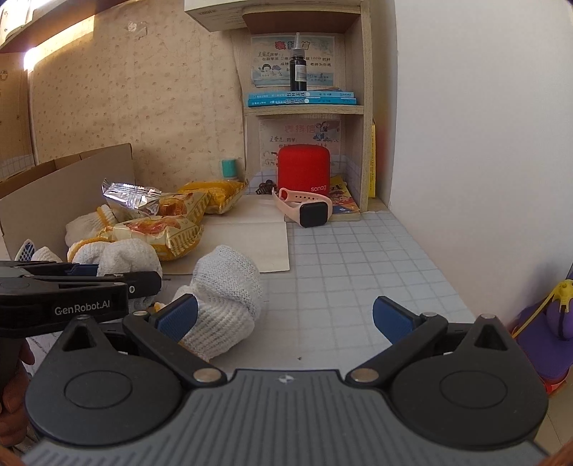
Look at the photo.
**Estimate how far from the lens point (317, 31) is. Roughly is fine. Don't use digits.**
Three hundred fifty-five millimetres

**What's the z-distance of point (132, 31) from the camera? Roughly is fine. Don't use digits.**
Three hundred forty-nine millimetres

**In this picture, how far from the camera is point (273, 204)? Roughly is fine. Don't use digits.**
Four hundred seventeen millimetres

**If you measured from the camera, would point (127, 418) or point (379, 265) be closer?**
Point (127, 418)

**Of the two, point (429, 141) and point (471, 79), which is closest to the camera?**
Point (471, 79)

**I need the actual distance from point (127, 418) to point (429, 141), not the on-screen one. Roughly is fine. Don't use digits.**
Three hundred fifty-six millimetres

